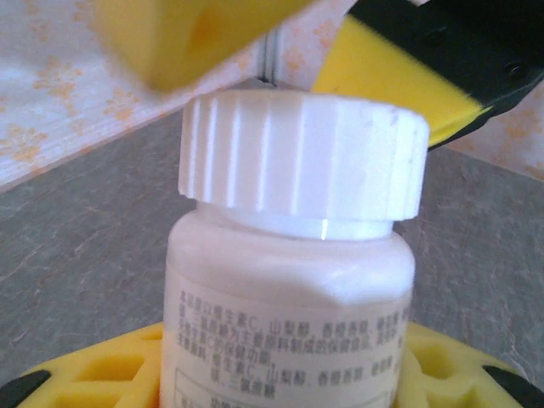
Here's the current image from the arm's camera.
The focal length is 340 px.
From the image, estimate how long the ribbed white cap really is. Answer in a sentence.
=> Along its longest axis, the ribbed white cap measures 4 cm.
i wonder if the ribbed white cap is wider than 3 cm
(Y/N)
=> N
